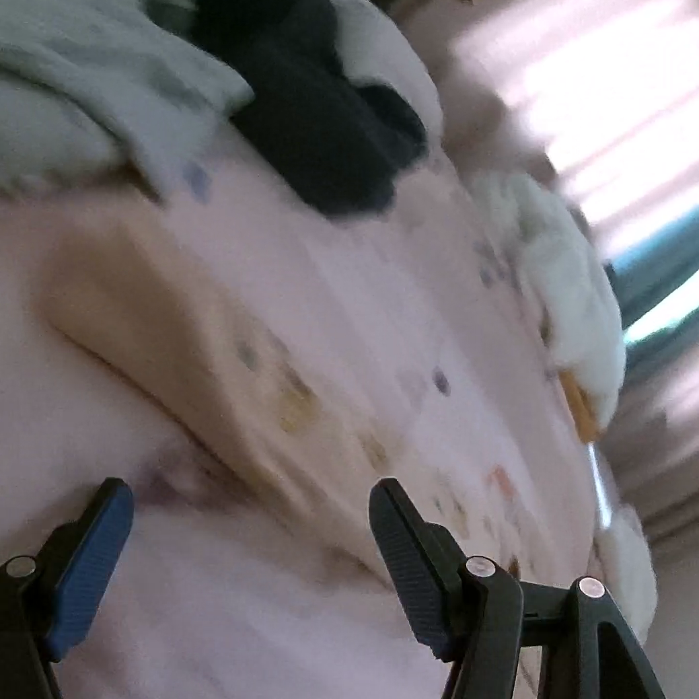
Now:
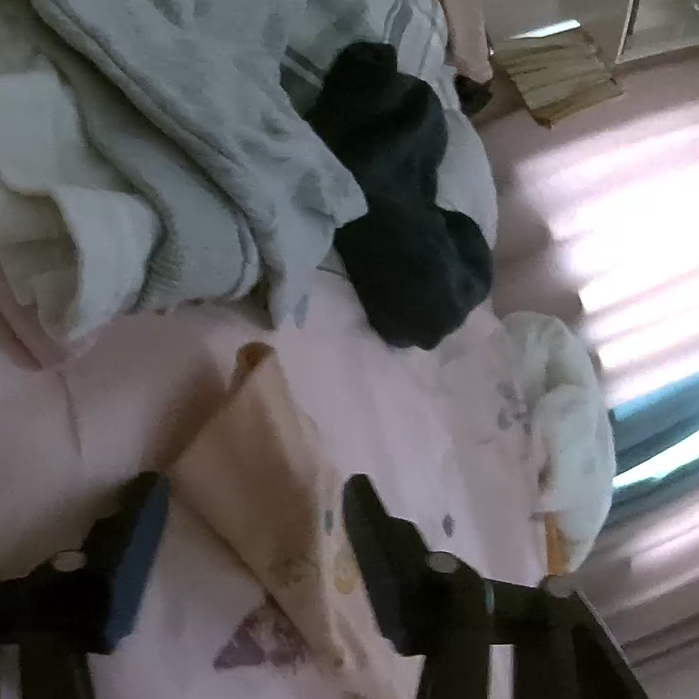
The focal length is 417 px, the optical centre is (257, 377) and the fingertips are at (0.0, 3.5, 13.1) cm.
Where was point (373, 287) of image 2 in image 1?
[293, 162]
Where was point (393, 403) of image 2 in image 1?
[348, 273]
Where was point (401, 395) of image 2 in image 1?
[357, 265]
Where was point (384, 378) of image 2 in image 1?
[330, 249]
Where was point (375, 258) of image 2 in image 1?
[285, 135]
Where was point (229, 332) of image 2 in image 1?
[105, 210]
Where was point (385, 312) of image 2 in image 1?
[312, 184]
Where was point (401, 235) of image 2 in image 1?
[303, 107]
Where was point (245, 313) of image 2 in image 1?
[125, 193]
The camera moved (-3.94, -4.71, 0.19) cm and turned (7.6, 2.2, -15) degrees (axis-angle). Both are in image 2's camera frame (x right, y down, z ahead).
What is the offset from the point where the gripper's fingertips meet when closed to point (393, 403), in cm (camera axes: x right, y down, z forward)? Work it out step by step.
Same point in image 1: (348, 273)
Lens distortion: too large to triangulate
Depth by eye ~ 32.4 cm
Right of the camera ~ 10.9 cm
Down from the camera ~ 2.1 cm
Offset = (right, down, depth) - fingertips = (10.9, 2.1, 32.4) - (0.0, 3.5, 13.1) = (10.9, -1.4, 19.3) cm
Between the fingers? no
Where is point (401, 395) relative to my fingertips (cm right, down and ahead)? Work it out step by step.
Same point in image 1: (357, 265)
Lens distortion: too large to triangulate
Depth by eye ~ 35.2 cm
Right of the camera ~ 12.6 cm
Down from the camera ~ 1.6 cm
Offset = (right, down, depth) - fingertips = (12.6, 1.6, 35.2) - (0.0, 3.5, 13.1) = (12.6, -1.9, 22.1) cm
Between the fingers? no
